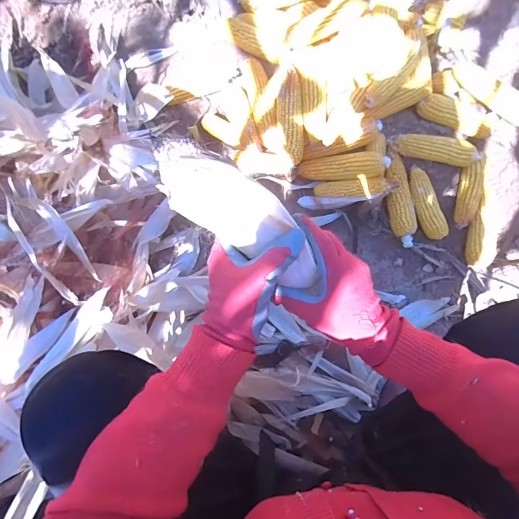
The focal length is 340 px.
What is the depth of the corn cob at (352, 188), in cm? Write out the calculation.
Opposite edges: (313, 191), (392, 185)
Actual size ≈ 17.8 cm
Size in the image = √((392 − 313)² + (191 − 185)²) = 79 px
Distance from the camera = focal length × actual size ÷ size in the image = 340 × 17.8 ÷ 79 = 76.6 cm
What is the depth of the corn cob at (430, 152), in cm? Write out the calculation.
Opposite edges: (392, 140), (480, 157)
Actual size ≈ 19.4 cm
Size in the image = √((480 − 392)² + (157 − 140)²) = 90 px
Distance from the camera = focal length × actual size ÷ size in the image = 340 × 19.4 ÷ 90 = 73.3 cm
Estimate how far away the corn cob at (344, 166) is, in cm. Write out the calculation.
Opposite edges: (298, 172), (391, 161)
Actual size ≈ 20.6 cm
Size in the image = √((391 − 298)² + (172 − 161)²) = 94 px
Distance from the camera = focal length × actual size ÷ size in the image = 340 × 20.6 ÷ 94 = 74.5 cm
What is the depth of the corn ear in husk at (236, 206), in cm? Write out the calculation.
Opposite edges: (156, 157), (317, 268)
Actual size ≈ 17.1 cm
Size in the image = √((317 − 156)² + (268 − 157)²) = 196 px
Distance from the camera = focal length × actual size ÷ size in the image = 340 × 17.1 ÷ 196 = 29.7 cm
